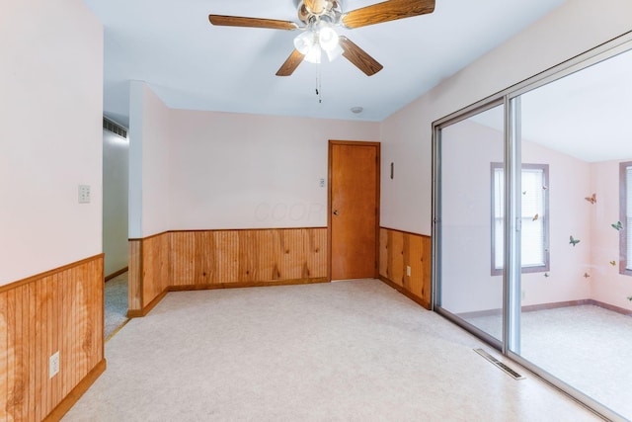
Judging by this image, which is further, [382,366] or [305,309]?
[305,309]

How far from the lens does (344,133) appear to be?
4.19 meters

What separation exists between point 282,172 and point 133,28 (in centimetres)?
231

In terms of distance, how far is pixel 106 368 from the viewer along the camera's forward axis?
1957 millimetres

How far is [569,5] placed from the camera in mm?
1658

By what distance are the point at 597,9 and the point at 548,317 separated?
192 cm

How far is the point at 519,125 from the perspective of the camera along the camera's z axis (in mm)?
2068

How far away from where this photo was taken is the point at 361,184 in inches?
167

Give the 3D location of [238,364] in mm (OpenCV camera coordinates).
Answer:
(-564, 1114, 2023)

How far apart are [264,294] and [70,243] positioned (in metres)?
2.28

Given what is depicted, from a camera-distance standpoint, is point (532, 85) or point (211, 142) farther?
point (211, 142)

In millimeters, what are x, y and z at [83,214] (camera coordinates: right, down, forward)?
(-1471, 25, 1759)

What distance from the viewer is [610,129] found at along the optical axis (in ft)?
5.10

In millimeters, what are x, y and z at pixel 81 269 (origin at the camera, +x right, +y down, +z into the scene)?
(-1467, 364, 1739)

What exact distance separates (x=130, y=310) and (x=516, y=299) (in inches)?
138

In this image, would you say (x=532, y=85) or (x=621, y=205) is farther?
(x=532, y=85)

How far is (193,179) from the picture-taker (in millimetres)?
3785

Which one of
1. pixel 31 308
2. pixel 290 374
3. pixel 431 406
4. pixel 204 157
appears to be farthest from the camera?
pixel 204 157

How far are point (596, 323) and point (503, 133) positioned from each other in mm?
1395

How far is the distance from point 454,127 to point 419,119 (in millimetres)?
567

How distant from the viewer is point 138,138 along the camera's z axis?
284 cm

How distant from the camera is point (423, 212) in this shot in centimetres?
318

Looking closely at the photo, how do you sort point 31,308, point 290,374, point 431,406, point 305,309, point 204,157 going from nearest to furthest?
point 31,308
point 431,406
point 290,374
point 305,309
point 204,157
